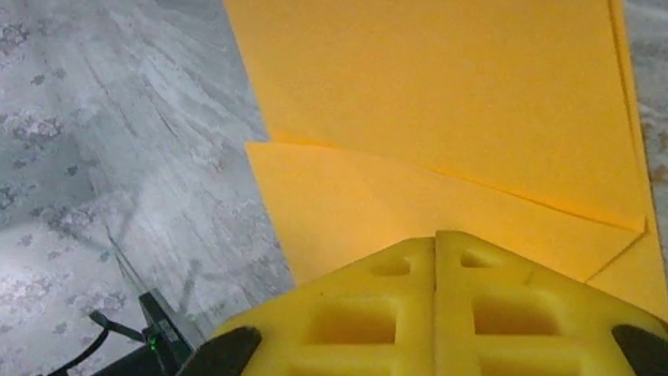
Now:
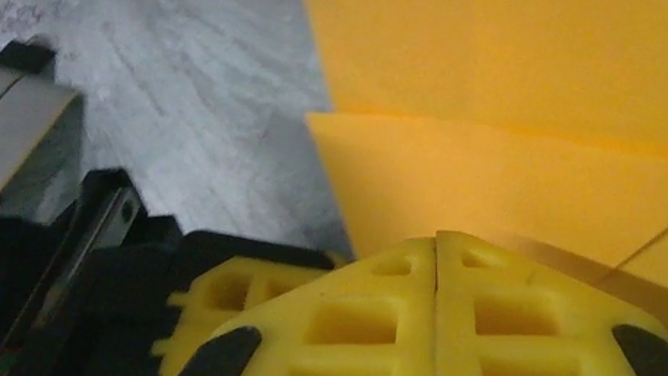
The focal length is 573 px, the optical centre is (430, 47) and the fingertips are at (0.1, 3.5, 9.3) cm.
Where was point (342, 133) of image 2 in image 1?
[279, 164]
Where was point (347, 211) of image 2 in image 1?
[286, 244]
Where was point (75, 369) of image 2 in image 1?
out of view
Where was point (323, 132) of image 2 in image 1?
[262, 161]
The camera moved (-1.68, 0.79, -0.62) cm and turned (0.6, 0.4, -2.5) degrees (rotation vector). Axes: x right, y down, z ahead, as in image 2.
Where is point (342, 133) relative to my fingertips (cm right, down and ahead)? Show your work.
Match in image 1: (279, 164)
Lens distortion: small
Without the rotation = (279, 164) rotated by (-0.6, -0.4, 2.5) degrees = (269, 164)
Parallax in x = 269 - 342 = -73 px
Pixels from centre = 269 - 430 = -161 px
Depth = (focal length · move right - pixels from centre · move ahead) / parallax = (573 · (-1.68) - (-161) · (-0.62)) / (-73) = (-962.64 - 99.82) / (-73) = -1062.46 / (-73) = 14.6 cm
Right of the camera = (x - centre x) · depth / focal length = (342 - 430) · 14.6 / 573 = -2.2 cm
Down from the camera = (y - centre y) · depth / focal length = (133 - 47) · 14.6 / 573 = 2.2 cm
From the fingertips = (right, down, depth) - fingertips = (-2.2, 2.2, 14.6) - (0.1, 3.5, 9.3) = (-2.3, -1.3, 5.3) cm
If I closed now, would that point be between the fingertips? no
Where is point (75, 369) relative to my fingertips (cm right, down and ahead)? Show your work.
Match in image 1: out of view, so can't triangulate
Estimated depth ≈ 12.0 cm
Right of the camera = (x - centre x) · depth / focal length = (75 - 430) · 12.0 / 573 = -7.4 cm
Down from the camera = (y - centre y) · depth / focal length = (369 - 47) · 12.0 / 573 = 6.7 cm
From the fingertips = (right, down, depth) - fingertips = (-7.4, 6.7, 12.0) - (0.1, 3.5, 9.3) = (-7.5, 3.2, 2.7) cm
If I closed now, would that point be between the fingertips? no
